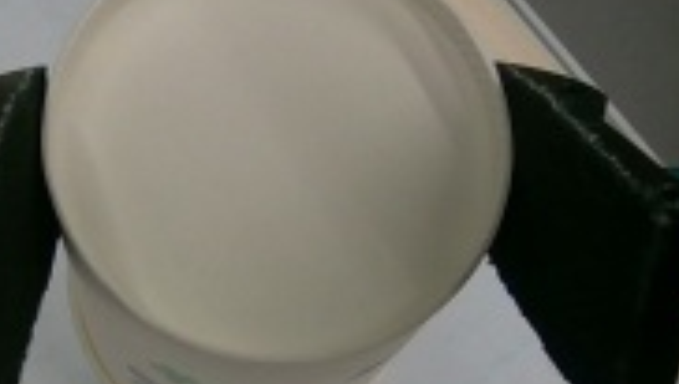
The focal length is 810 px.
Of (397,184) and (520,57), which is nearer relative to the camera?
(397,184)

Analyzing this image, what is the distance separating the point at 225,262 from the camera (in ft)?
0.307

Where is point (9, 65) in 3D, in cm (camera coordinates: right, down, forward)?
(-16.6, -6.4, 38.7)

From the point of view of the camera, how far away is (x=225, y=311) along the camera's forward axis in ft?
0.300

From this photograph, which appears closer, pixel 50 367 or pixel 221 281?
pixel 221 281

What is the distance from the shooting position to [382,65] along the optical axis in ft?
0.345

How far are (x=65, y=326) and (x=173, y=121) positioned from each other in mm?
277

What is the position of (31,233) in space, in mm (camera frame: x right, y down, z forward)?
(-36, 5, 91)

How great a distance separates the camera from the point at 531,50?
1.581ft

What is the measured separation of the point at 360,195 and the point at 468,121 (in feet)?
0.054

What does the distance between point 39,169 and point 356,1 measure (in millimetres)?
47

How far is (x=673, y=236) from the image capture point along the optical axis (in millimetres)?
80

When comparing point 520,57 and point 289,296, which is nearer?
point 289,296

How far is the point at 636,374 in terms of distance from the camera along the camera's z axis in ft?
0.282

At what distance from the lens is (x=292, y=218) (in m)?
0.097

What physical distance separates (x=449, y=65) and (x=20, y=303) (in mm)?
60

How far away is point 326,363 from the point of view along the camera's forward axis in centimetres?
9.3
